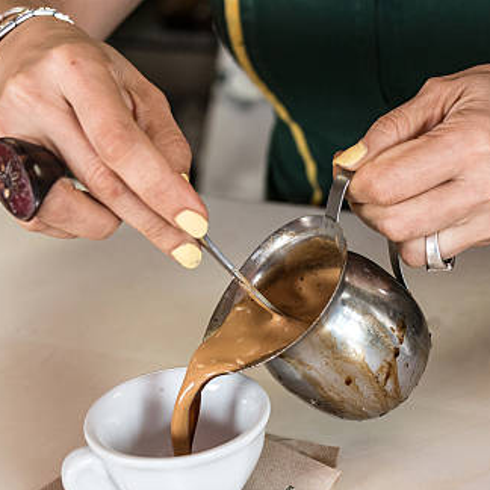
Report the depth value at the metal spoon @ <41, 174>. (in cm) Leave out the unit.
63.8
